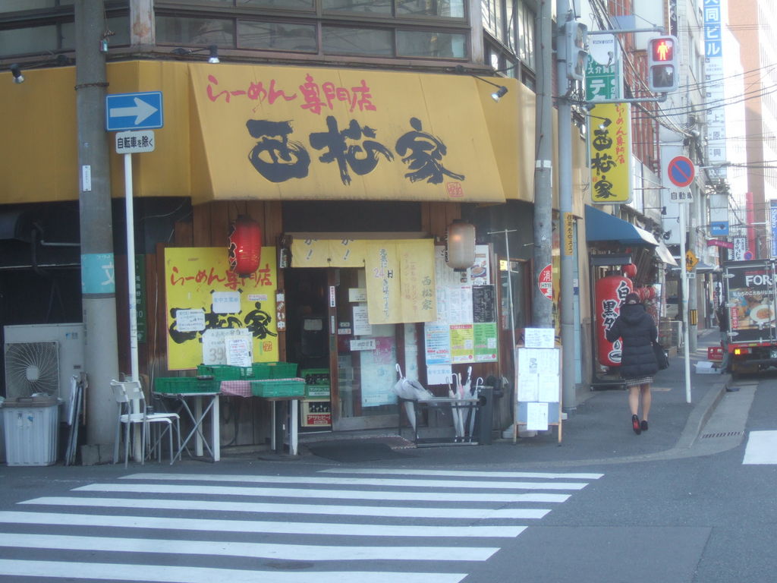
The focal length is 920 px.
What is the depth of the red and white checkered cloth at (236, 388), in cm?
1130.5
